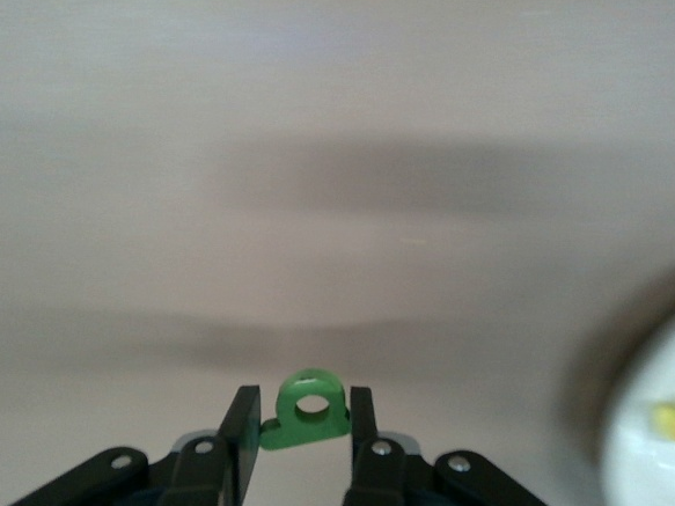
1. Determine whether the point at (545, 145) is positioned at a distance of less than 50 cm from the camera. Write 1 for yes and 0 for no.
1
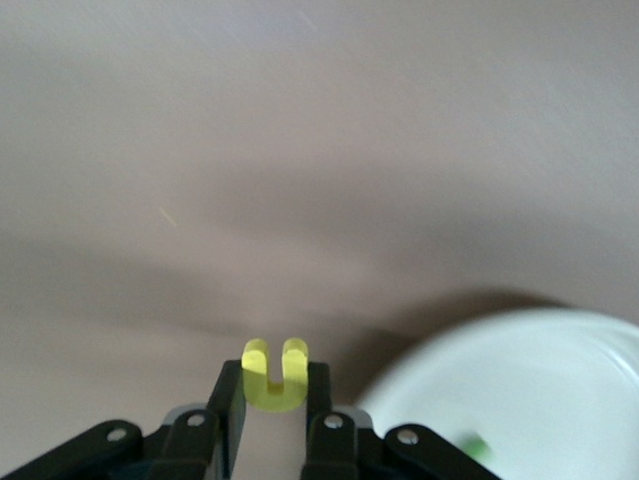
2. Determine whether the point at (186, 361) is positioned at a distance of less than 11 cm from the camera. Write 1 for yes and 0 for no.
0
